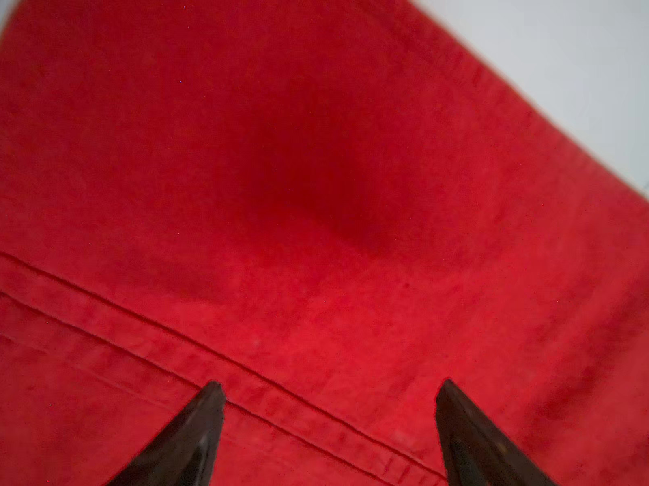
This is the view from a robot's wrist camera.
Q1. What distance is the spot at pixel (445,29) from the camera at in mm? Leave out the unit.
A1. 120

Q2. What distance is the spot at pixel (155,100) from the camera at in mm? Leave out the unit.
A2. 109

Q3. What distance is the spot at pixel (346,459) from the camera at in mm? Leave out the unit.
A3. 144

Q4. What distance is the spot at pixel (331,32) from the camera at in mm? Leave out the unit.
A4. 113

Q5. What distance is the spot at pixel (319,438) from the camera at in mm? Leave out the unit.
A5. 141

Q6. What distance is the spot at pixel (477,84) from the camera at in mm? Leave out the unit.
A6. 125

